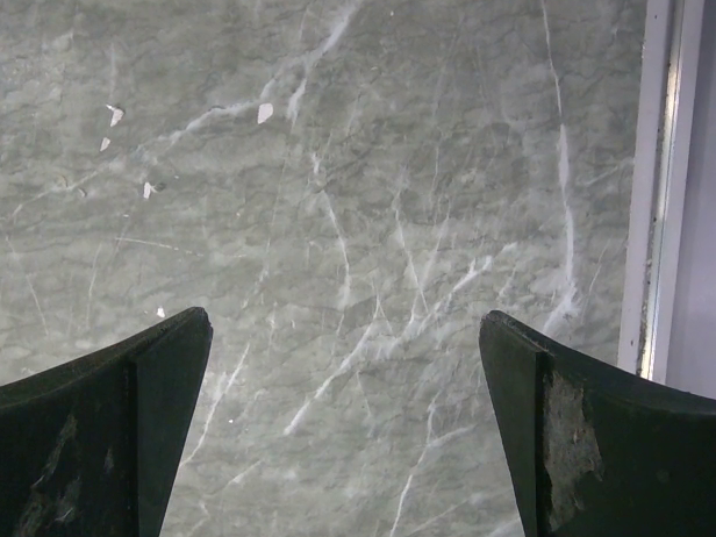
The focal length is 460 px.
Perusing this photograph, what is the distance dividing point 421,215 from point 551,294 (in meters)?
0.09

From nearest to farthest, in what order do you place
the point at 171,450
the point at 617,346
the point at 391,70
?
the point at 171,450, the point at 391,70, the point at 617,346

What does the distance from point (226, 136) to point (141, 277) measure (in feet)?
0.29

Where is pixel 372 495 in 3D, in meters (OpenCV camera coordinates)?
(0.009, 0.135, 0.272)

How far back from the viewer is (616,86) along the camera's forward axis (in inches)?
9.14

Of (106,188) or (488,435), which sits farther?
(488,435)

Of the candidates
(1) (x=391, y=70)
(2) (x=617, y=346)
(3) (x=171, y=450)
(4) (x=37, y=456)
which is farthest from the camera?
(2) (x=617, y=346)

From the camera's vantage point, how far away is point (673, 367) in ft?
0.91

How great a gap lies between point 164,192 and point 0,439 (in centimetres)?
20.0

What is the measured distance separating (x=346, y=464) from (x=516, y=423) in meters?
0.17

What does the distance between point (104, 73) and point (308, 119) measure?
0.11m

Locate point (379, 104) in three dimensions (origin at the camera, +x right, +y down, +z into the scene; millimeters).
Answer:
(11, -85, 234)

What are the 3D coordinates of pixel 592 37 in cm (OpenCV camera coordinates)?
(11.9, -11.8, 22.8)

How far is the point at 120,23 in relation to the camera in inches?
9.00

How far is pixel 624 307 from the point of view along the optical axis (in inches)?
9.93

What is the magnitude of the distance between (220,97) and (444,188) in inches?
4.96

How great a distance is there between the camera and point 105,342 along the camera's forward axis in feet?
0.84

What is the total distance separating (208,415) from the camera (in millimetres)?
264

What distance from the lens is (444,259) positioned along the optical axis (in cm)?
24.8

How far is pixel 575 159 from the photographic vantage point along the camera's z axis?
0.782 ft

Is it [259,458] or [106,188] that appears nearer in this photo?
[106,188]

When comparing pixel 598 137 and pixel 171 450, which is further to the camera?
pixel 598 137

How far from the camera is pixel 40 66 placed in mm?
232
